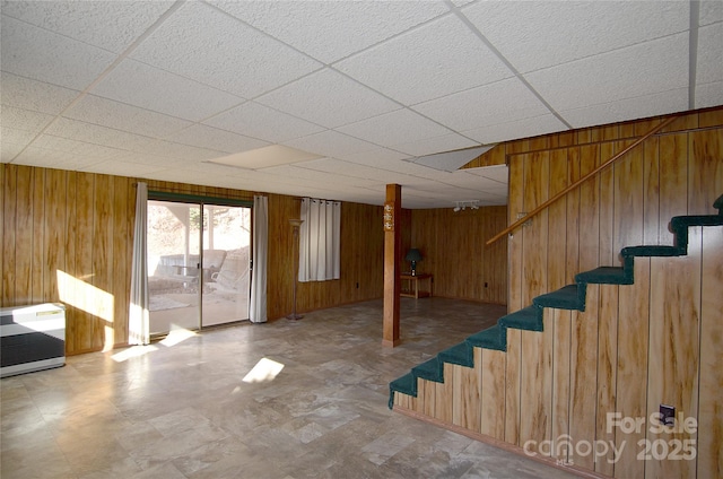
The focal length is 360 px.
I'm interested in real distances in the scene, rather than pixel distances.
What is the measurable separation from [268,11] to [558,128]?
2312 mm

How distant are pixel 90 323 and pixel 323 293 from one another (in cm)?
427

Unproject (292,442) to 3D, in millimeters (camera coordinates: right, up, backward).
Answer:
(-531, -1551, -2791)

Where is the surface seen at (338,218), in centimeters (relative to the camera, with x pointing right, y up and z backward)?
(-52, 47, -826)

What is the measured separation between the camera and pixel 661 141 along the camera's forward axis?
2779 millimetres

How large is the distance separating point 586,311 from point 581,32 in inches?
72.8

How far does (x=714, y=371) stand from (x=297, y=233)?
613 centimetres

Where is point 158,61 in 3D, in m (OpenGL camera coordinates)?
(-0.95, 0.83, -1.71)

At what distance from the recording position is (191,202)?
19.0 ft

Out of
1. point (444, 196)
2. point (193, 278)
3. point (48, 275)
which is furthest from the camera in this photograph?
point (193, 278)

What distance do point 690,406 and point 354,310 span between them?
6.13 m

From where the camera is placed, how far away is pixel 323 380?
4.02 m

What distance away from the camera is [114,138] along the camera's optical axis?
305 centimetres

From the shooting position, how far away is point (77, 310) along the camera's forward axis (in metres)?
4.73

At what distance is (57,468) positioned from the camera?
8.00 ft

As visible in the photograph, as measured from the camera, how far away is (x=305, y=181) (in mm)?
5375

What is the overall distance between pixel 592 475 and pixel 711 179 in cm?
223

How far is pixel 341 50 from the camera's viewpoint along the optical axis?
1.58 metres

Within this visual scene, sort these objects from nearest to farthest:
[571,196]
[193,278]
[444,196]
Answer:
[571,196] → [444,196] → [193,278]

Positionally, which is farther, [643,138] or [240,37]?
[643,138]

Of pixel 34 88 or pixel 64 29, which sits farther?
pixel 34 88

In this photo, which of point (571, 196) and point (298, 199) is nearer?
point (571, 196)

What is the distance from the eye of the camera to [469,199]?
24.2ft
